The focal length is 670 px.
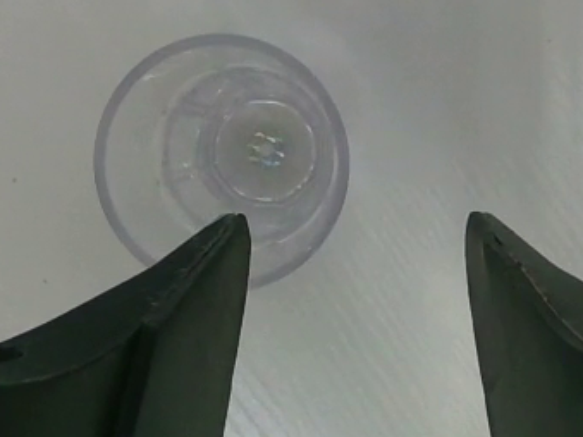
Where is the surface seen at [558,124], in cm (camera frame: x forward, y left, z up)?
(21.7, -9.0, 3.1)

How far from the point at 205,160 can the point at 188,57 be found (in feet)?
0.119

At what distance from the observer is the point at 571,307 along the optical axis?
90 mm

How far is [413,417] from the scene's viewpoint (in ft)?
0.792

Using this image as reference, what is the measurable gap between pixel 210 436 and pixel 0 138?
170mm

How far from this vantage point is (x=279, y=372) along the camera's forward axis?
9.69 inches

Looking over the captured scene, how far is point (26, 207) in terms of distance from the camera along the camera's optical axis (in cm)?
25.1

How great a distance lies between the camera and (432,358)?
237 millimetres

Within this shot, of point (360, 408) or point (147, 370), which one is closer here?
point (147, 370)

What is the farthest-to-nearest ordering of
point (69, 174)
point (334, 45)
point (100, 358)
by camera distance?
point (69, 174) → point (334, 45) → point (100, 358)

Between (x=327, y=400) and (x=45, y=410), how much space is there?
0.195 meters

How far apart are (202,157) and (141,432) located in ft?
0.533

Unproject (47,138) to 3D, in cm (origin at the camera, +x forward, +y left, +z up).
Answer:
(24.6, 8.7, 2.9)

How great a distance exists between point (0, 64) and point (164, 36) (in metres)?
0.061

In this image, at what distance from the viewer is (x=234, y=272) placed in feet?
0.448

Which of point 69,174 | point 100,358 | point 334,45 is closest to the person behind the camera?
point 100,358

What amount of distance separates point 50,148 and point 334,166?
0.102 m

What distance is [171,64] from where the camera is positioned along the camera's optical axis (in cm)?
23.4

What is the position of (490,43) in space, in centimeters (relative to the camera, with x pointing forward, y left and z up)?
(21.7, -6.7, 5.8)

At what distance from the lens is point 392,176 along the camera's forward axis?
229 mm

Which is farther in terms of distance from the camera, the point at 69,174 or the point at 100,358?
the point at 69,174

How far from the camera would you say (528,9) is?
0.698 ft

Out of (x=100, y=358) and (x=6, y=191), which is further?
(x=6, y=191)
